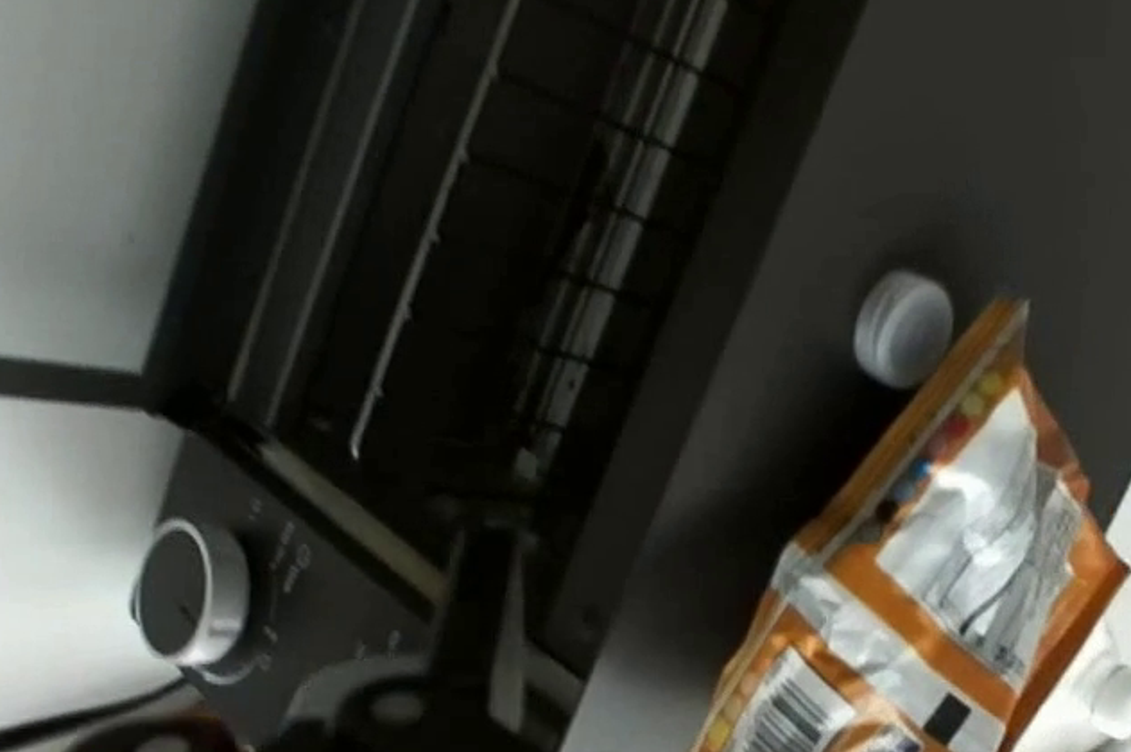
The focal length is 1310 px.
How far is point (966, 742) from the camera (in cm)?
33.4
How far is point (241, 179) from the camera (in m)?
0.390
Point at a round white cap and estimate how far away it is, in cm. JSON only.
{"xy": [902, 326], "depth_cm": 31.5}
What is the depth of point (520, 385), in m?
0.435
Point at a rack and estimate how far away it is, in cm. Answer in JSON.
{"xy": [622, 131], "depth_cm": 39.8}
